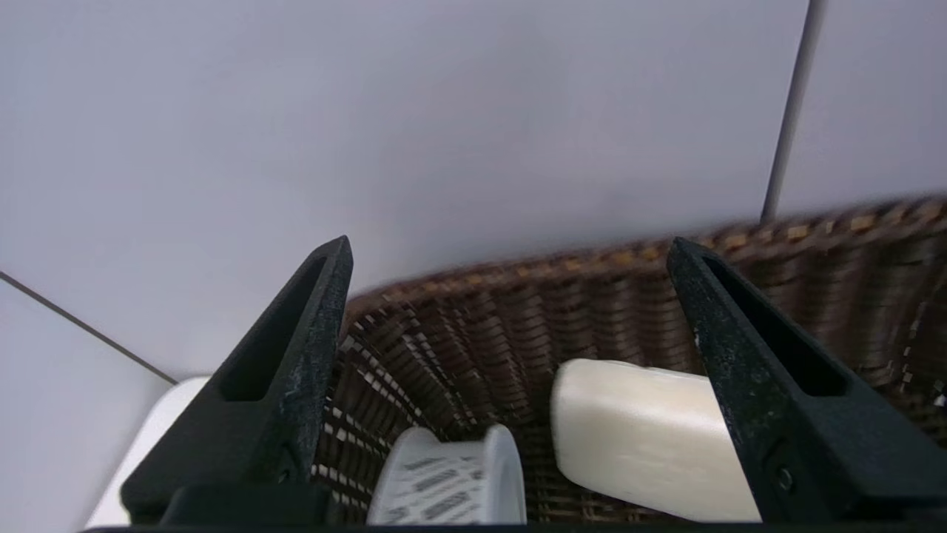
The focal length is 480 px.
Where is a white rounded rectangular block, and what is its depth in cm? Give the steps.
Location: (642, 441)
Edges: (647, 506), (671, 370)
Span in pixels = √((671 - 647)² + (506 - 370)²) = 138 px
Real span ≈ 6.4 cm
Depth = focal length × real span / span in pixels = 480 × 6.4 / 138 = 22.3 cm
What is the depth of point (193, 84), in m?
0.177
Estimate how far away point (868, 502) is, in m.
0.061
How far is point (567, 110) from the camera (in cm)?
16.8
